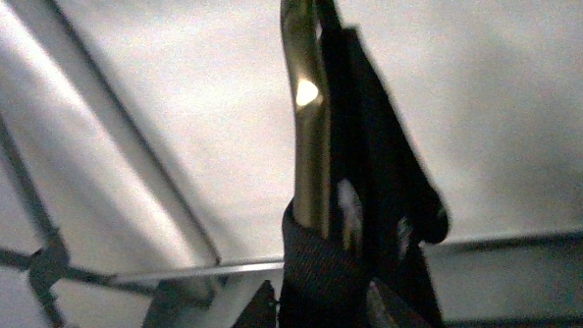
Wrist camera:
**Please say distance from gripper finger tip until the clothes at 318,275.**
1.2 centimeters

